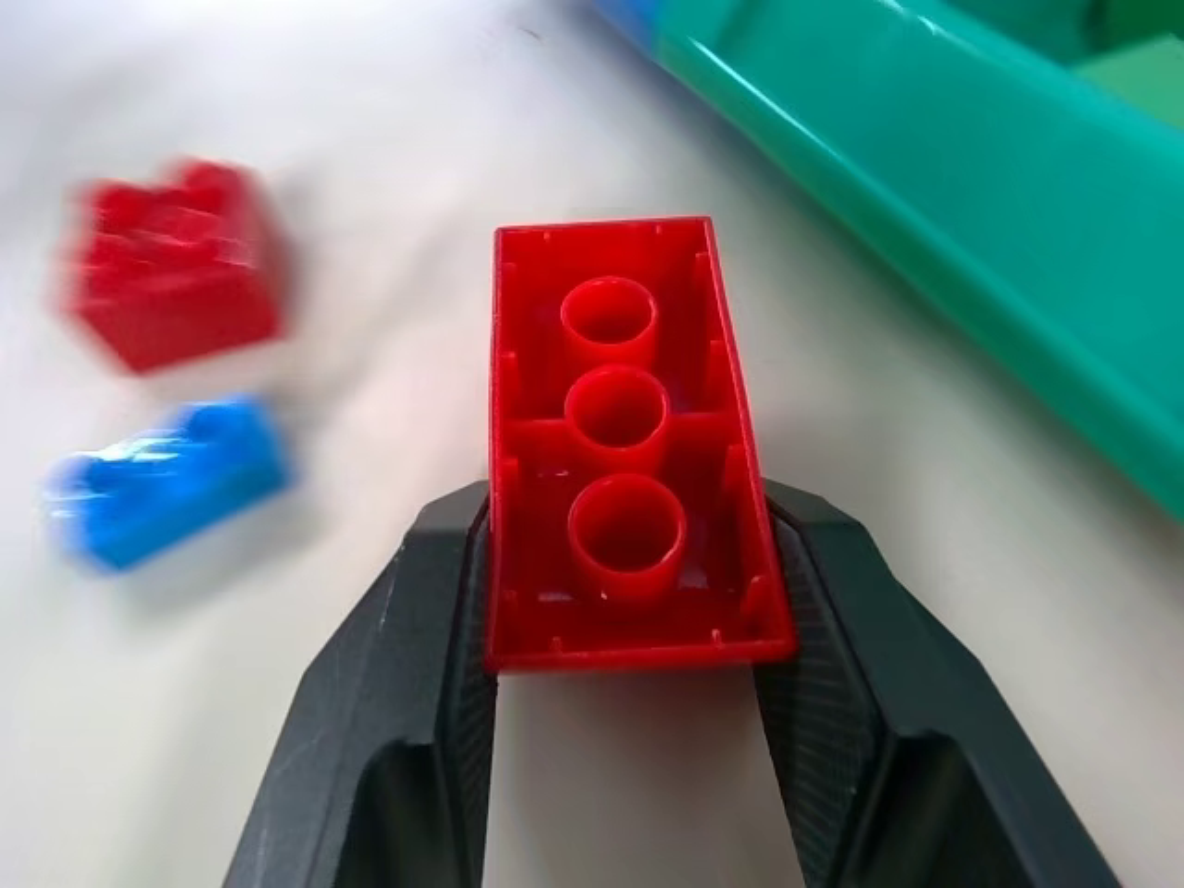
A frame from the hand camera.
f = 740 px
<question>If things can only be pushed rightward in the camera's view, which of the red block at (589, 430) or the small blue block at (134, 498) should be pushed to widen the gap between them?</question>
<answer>the red block</answer>
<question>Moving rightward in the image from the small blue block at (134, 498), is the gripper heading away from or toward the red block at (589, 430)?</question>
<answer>toward</answer>
